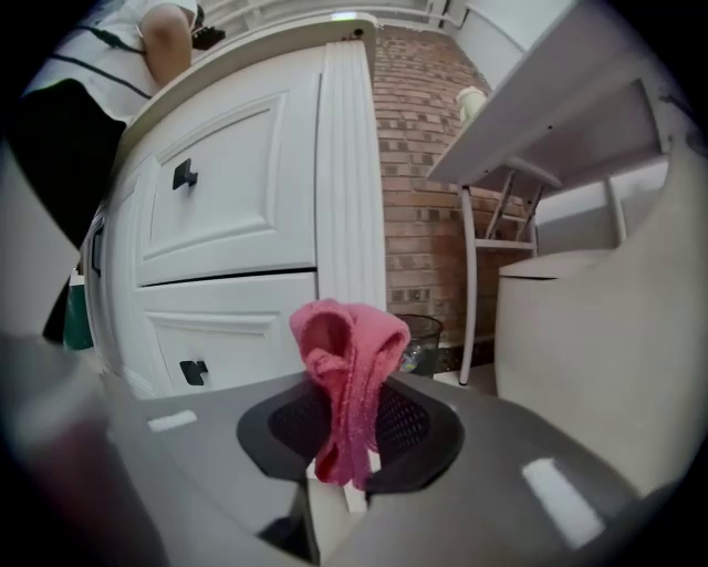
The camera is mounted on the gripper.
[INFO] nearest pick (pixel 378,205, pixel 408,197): pixel 378,205
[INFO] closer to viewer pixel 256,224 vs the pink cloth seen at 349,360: the pink cloth seen at 349,360
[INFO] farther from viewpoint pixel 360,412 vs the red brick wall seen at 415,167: the red brick wall seen at 415,167
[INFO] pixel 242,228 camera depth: 122 mm
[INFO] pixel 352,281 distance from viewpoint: 123 mm
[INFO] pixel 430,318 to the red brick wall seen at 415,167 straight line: 599 mm
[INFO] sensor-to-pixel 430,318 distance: 589 mm
